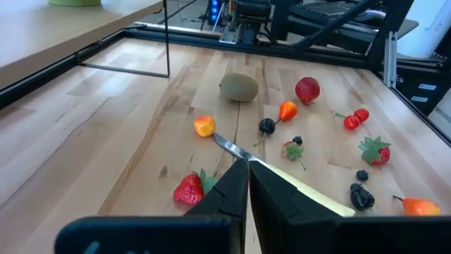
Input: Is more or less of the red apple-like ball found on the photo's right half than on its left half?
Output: More.
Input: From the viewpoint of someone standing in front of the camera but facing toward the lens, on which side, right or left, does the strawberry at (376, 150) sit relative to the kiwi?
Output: Left.
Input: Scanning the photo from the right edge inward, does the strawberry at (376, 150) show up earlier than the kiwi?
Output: Yes.
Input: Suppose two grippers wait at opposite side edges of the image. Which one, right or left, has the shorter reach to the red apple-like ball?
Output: Right.
